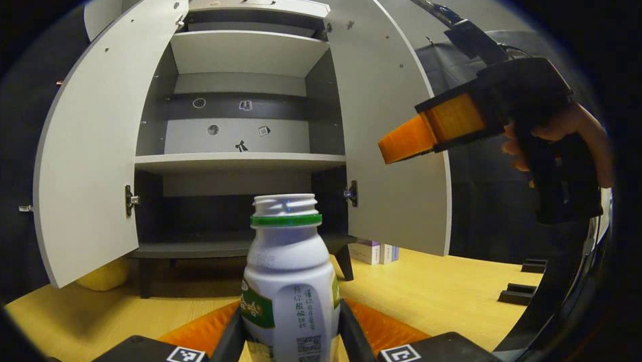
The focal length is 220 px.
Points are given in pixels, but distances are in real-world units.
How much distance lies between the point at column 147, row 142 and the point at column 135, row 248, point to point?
29.5 centimetres or so.
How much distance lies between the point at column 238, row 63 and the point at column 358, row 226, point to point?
71.4 centimetres or so.
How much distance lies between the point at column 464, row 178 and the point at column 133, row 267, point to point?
139.1 centimetres or so.
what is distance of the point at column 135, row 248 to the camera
28.1 centimetres, roughly.
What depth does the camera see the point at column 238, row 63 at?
62.2 centimetres or so.
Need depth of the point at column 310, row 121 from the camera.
It's roughly 74.5 centimetres from the lens.
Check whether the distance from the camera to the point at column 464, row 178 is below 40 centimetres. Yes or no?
no
